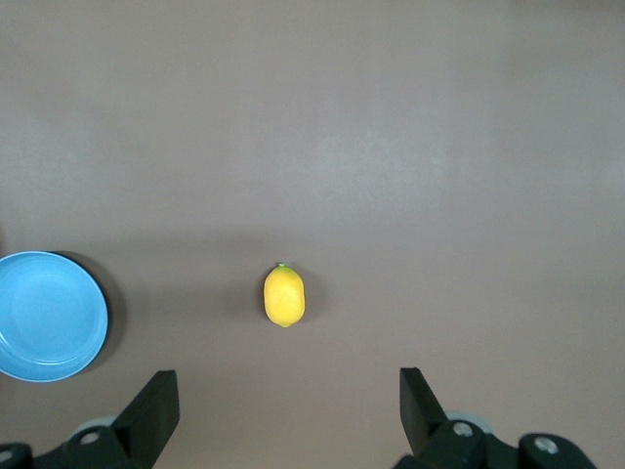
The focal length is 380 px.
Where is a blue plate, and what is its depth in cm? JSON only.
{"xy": [53, 305], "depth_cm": 56.4}
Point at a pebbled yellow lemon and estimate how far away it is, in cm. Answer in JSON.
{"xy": [285, 305], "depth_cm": 53.3}
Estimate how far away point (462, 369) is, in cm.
61.2
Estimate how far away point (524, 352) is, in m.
0.613
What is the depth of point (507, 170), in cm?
58.2
